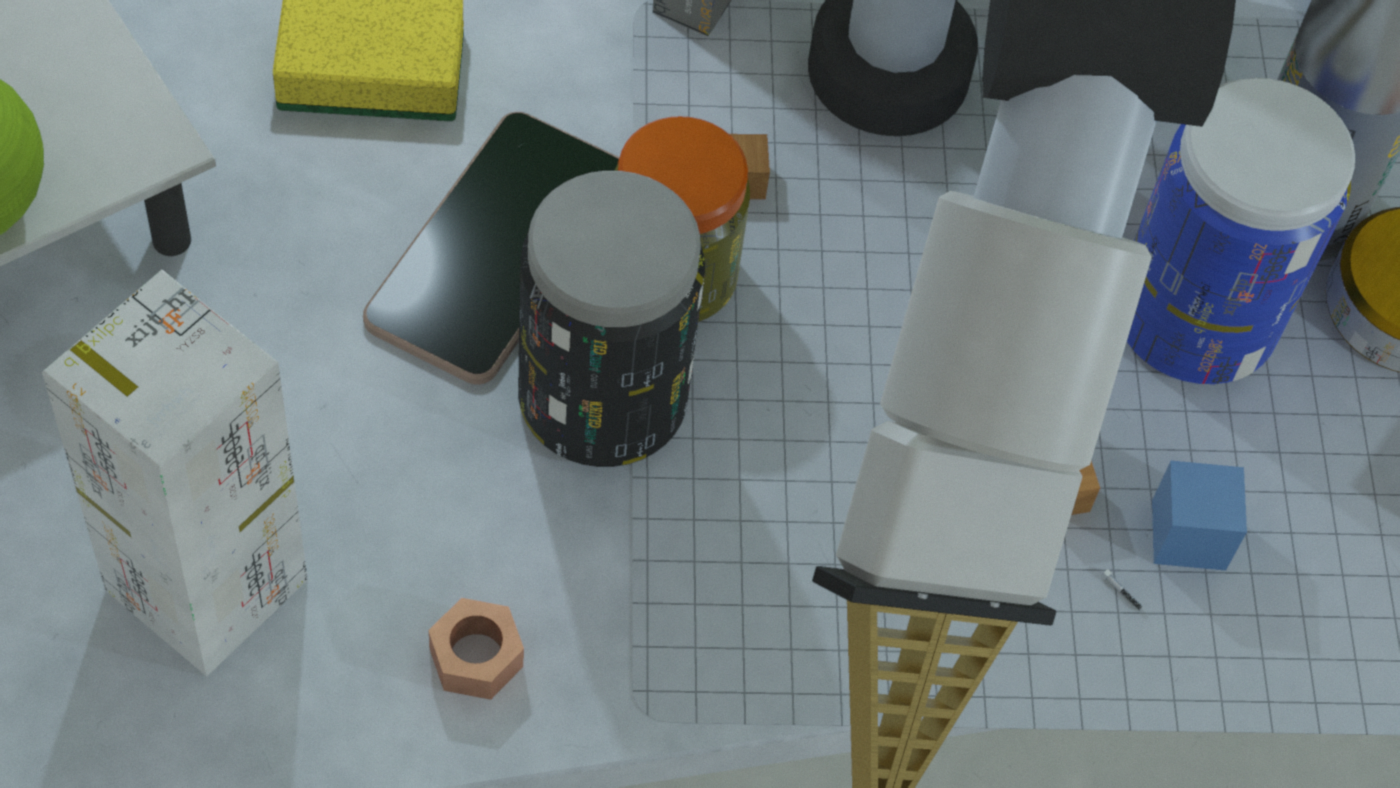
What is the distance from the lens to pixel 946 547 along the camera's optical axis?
86.4 centimetres

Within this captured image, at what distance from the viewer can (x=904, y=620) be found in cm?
122.1

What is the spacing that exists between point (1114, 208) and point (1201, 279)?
15.11 inches

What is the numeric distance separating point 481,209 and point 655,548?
0.207 metres

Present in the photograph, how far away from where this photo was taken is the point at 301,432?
1250 mm

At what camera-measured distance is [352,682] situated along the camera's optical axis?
1.186 metres

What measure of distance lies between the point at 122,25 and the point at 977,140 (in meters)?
0.443

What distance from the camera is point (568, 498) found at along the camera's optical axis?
1242 millimetres

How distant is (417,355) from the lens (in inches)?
50.09

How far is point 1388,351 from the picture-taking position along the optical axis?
1.295 m

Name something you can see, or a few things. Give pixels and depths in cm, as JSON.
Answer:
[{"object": "nut", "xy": [472, 623], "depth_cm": 119.2}, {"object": "bolt", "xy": [1121, 589], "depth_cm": 123.3}]

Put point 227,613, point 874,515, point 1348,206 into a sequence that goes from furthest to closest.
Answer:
1. point 1348,206
2. point 227,613
3. point 874,515

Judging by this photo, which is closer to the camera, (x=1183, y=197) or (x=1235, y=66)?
(x=1183, y=197)

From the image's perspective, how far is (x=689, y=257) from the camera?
114.7cm

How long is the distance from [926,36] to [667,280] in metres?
0.258

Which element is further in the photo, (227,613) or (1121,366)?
(1121,366)

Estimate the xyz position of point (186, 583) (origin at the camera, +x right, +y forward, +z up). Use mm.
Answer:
(-218, 1100, -81)

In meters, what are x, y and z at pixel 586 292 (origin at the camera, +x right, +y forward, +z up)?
(-0.050, 1.134, 0.044)
